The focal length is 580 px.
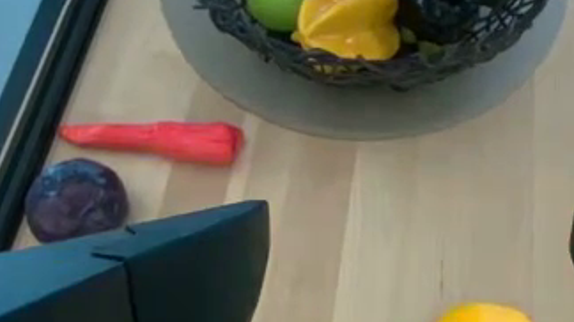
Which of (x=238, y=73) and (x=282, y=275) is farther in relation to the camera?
(x=238, y=73)

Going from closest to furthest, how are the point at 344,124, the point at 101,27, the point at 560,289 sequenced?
the point at 560,289
the point at 344,124
the point at 101,27

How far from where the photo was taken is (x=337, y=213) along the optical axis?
1.449ft

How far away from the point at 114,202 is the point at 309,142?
15.1 centimetres

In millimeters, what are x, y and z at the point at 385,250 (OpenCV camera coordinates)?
(74, 66, 426)

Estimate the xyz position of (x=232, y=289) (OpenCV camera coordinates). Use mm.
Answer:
(-8, 20, 95)

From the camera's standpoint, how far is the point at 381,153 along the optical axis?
45.6 cm

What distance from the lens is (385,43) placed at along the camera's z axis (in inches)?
16.43

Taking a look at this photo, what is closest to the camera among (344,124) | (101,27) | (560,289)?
(560,289)

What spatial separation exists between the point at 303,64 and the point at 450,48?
0.107 meters

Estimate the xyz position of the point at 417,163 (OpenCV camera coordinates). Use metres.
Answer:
(0.104, 0.002, 0.449)

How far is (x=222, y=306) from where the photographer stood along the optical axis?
9.2cm

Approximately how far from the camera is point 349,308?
1.357 feet

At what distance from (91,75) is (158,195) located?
0.130m

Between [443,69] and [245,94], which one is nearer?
[443,69]

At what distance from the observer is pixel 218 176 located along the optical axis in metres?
0.465

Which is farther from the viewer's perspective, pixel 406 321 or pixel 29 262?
pixel 406 321

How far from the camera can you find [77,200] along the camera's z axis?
1.377ft

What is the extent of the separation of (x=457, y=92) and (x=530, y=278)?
6.34 inches

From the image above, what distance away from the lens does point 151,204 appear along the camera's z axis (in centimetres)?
46.2

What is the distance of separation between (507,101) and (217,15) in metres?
0.245

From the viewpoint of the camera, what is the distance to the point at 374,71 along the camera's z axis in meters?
0.402

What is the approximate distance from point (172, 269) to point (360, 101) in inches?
16.08
